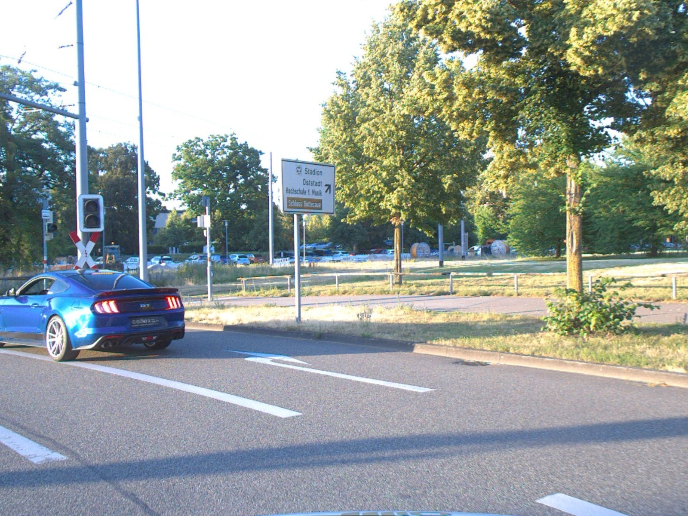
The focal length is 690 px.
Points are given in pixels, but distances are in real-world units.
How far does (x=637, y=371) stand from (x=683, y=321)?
5.00 meters

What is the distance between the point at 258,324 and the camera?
48.4 feet

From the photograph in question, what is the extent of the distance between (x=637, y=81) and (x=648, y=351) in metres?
4.43

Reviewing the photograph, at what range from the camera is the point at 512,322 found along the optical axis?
559 inches

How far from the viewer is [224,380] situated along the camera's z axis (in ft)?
28.7

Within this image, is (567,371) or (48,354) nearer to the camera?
(567,371)

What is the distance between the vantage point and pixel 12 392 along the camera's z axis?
825 cm

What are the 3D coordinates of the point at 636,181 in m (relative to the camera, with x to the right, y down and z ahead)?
(20.36, -5.07, 47.87)

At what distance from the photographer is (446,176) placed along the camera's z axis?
24035 millimetres

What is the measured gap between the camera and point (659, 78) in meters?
11.3

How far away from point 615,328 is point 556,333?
1.05m

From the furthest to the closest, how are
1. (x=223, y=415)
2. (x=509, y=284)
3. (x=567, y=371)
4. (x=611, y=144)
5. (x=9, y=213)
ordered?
1. (x=9, y=213)
2. (x=509, y=284)
3. (x=611, y=144)
4. (x=567, y=371)
5. (x=223, y=415)

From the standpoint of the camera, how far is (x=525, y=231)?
184 ft

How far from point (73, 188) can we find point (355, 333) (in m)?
37.6

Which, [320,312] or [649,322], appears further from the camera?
[320,312]

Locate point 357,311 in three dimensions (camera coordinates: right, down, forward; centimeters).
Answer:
(35, 126, 1704)

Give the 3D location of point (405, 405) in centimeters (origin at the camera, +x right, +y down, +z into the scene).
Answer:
(62, 142, 703)

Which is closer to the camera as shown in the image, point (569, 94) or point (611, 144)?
point (569, 94)

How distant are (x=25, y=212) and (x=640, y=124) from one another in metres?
41.3

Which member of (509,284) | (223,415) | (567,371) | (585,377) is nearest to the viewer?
(223,415)

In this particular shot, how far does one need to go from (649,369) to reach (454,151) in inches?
656

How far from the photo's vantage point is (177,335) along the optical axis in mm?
10775

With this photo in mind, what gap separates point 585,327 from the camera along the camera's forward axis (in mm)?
11614
